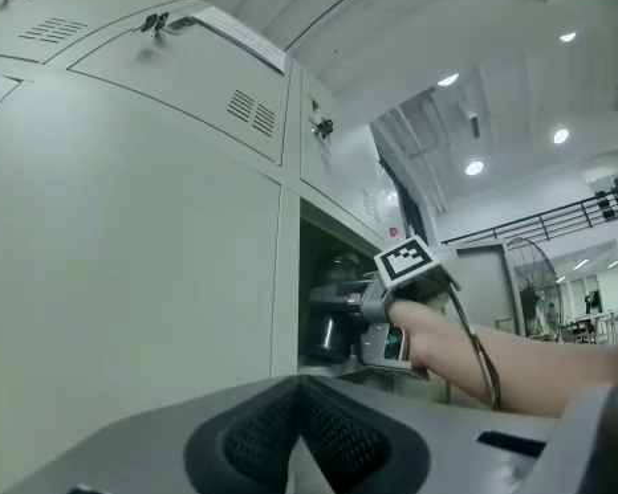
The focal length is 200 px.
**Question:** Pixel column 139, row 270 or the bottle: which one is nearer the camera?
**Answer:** Pixel column 139, row 270

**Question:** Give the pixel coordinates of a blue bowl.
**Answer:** Not in view

